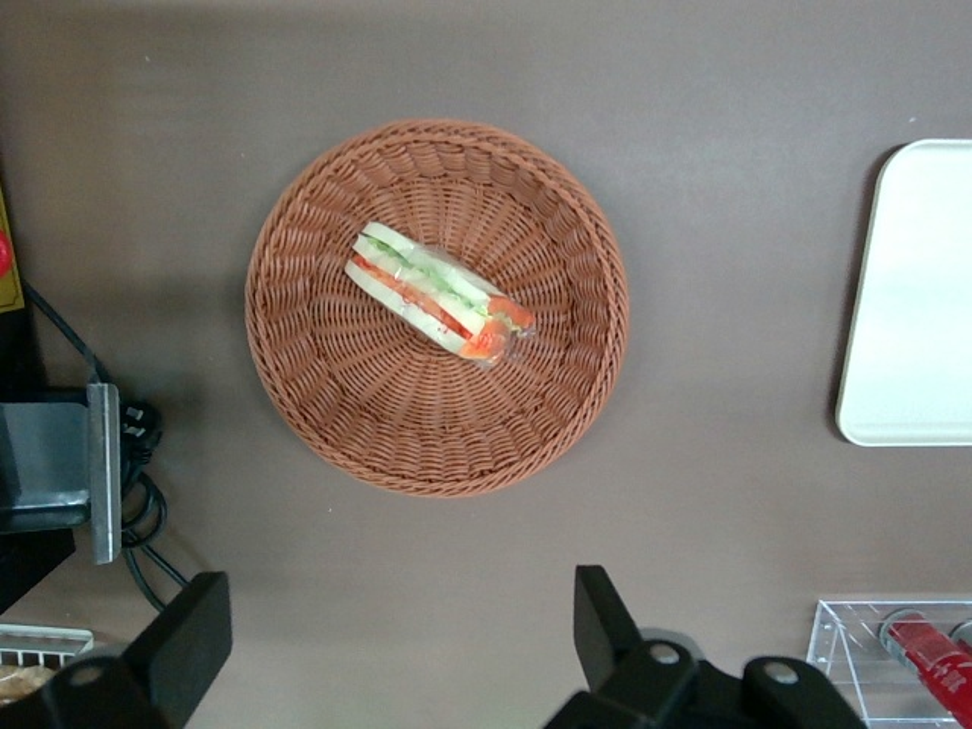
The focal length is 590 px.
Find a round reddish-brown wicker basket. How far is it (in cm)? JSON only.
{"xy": [568, 397], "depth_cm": 49.8}
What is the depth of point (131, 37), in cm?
44.8
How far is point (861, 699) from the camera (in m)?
0.63
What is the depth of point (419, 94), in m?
0.46
